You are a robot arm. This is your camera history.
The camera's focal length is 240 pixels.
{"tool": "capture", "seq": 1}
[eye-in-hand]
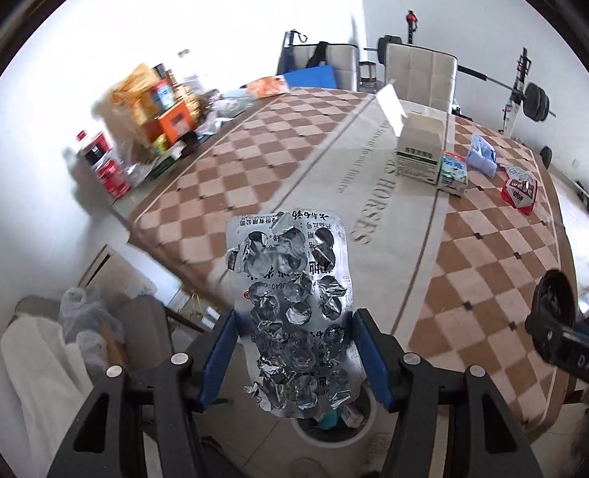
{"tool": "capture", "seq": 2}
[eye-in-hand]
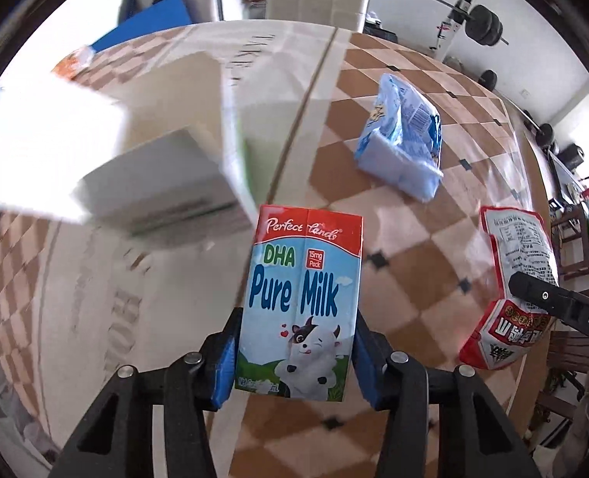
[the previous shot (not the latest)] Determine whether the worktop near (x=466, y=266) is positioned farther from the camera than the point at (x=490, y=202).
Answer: No.
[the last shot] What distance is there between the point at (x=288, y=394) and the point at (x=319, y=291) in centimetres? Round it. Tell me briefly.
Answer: The distance separating the point at (x=288, y=394) and the point at (x=319, y=291) is roughly 5cm.
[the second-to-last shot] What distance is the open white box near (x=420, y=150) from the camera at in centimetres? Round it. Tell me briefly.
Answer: The distance from the camera to the open white box near (x=420, y=150) is 31cm.
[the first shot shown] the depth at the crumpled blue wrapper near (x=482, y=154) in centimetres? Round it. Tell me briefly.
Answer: The camera sees the crumpled blue wrapper near (x=482, y=154) at a depth of 35cm.
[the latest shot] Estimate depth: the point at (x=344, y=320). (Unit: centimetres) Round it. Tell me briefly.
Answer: The estimated depth of the point at (x=344, y=320) from the camera is 9cm.
